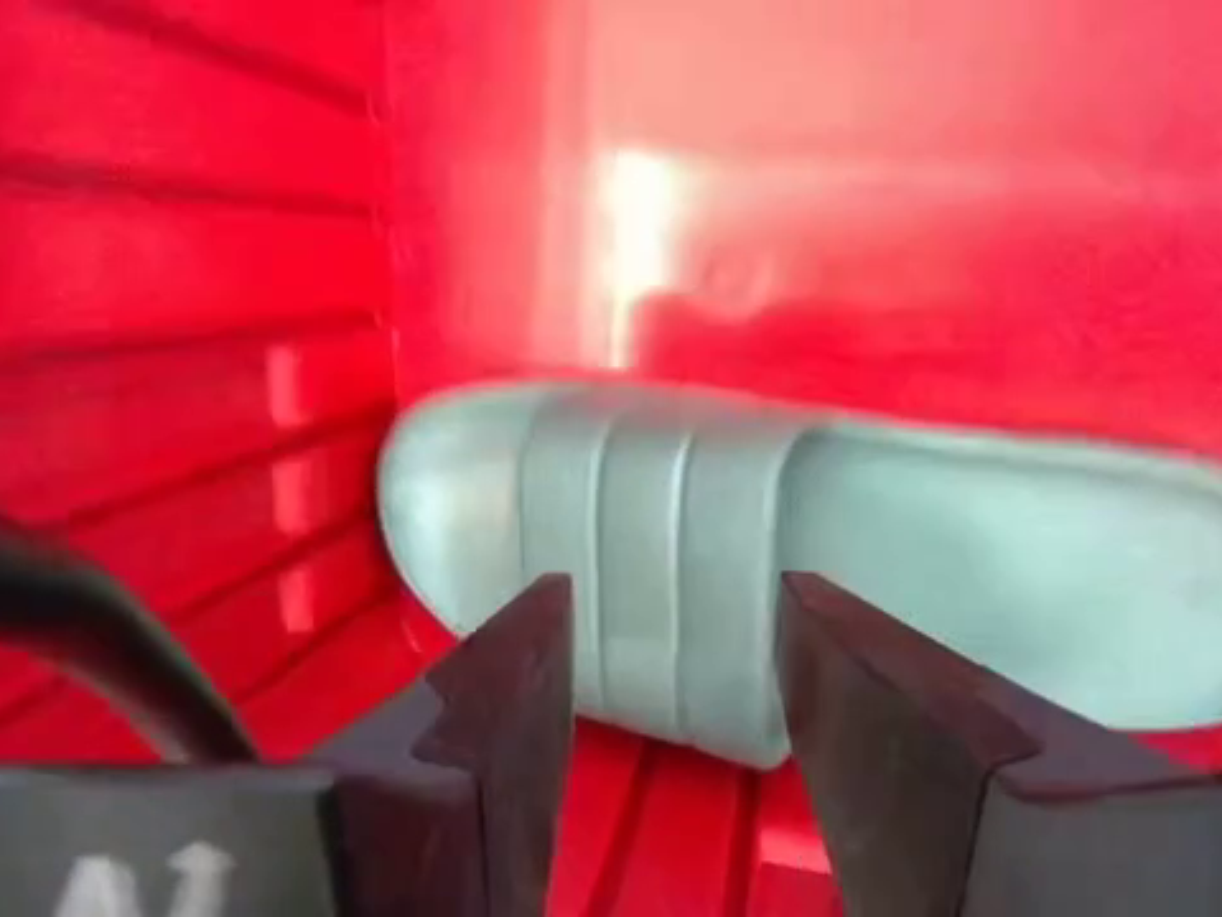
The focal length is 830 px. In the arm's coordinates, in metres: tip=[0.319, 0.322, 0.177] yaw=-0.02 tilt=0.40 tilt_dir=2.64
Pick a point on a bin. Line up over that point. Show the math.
Bin: pixel (182, 225)
Where the gripper would land: (782, 487)
Gap right in the image ≈ -0.126 m
Gap up in the image ≈ 0.060 m
Image right, in the arm's axes = (cos(yaw), sin(yaw)) = (cos(-0.02), sin(-0.02)) = (1.000, -0.020)
Image up, in the arm's axes = (-sin(yaw), cos(yaw)) = (0.020, 1.000)
Move = gap right × image right + gap up × image up = -0.126 × (1.000, -0.020) + 0.060 × (0.020, 1.000) = (-0.125, 0.063) m
Goal = tip + move = (0.319, 0.322) + (-0.125, 0.063) = (0.194, 0.385) m
Distance to move = √((-0.125)² + 0.063²) = 0.140 m
Already lined up (within 0.02 m)? 0.140 ≥ 0.02, so no
